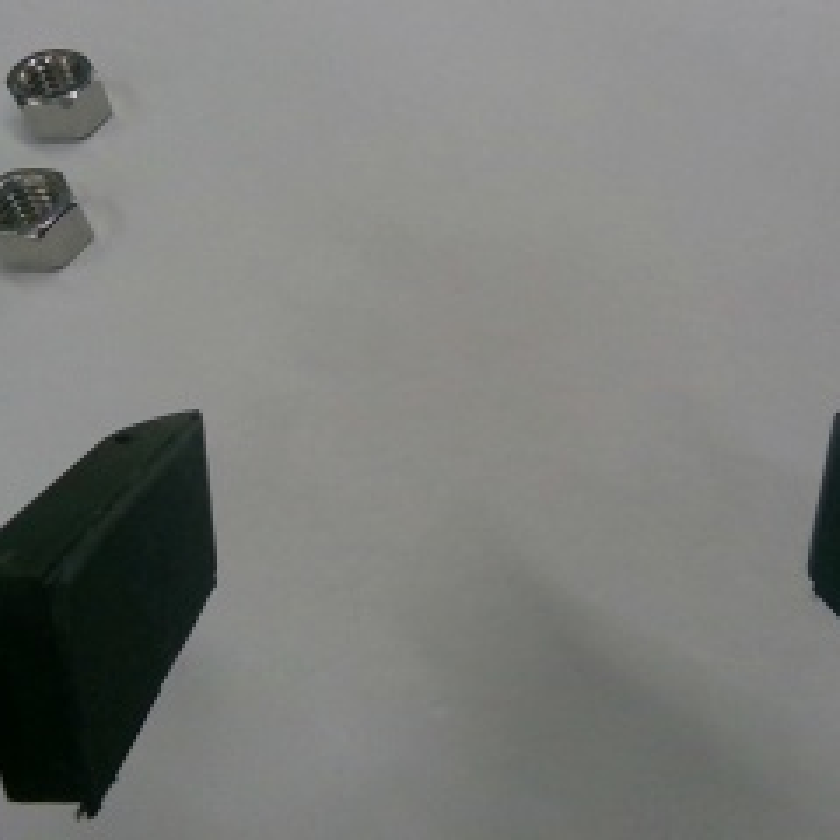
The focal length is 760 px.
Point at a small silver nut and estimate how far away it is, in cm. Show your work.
Location: (57, 89)
Opposite edges: (39, 54), (81, 139)
Size in pixels = sqrt((81 - 39)**2 + (139 - 54)**2) = 95 px
Actual size ~ 2.3 cm
Depth = focal length * actual size / size in pixels = 760 * 2.3 / 95 = 18.4 cm
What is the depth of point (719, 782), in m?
0.124
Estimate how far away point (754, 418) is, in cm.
15.8
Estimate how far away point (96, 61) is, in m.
0.211
